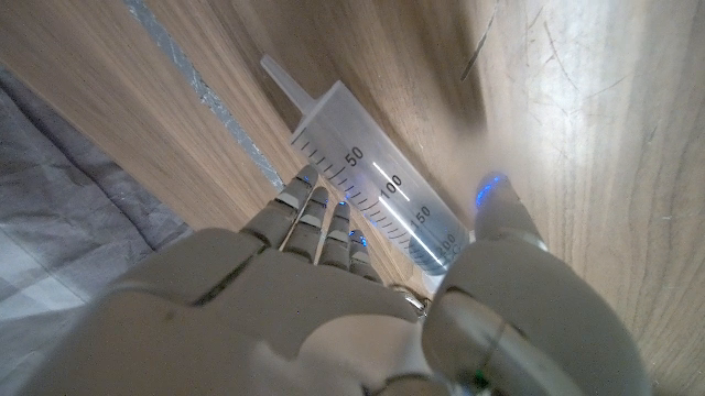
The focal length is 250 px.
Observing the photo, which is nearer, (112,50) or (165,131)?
(112,50)

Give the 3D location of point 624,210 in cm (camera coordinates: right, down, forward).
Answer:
(17.2, 0.2, 15.8)

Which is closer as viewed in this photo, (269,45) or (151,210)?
(269,45)

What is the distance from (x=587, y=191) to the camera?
15.8cm

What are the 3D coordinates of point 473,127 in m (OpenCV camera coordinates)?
(0.072, -0.046, 0.153)

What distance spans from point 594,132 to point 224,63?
9.40 inches

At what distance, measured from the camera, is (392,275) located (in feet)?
1.011

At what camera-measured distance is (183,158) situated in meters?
0.282

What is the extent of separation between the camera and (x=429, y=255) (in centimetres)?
17.2

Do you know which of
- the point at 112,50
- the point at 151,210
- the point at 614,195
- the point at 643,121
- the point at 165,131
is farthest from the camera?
the point at 151,210

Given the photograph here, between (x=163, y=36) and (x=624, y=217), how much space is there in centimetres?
34.1

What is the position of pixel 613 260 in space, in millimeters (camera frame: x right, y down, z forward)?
(195, 38, 187)

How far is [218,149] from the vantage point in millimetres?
250

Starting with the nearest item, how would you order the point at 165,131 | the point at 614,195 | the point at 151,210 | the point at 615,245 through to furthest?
1. the point at 614,195
2. the point at 615,245
3. the point at 165,131
4. the point at 151,210

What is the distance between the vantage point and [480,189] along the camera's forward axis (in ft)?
0.583

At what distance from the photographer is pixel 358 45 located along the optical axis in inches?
5.63

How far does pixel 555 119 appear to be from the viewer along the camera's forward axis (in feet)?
0.445

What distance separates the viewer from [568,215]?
17.3 cm

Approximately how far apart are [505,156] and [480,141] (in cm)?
1.9

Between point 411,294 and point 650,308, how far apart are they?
211mm

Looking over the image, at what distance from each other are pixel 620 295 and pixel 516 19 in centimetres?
23.3

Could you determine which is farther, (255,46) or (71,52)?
(71,52)

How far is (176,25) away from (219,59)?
3.2 centimetres
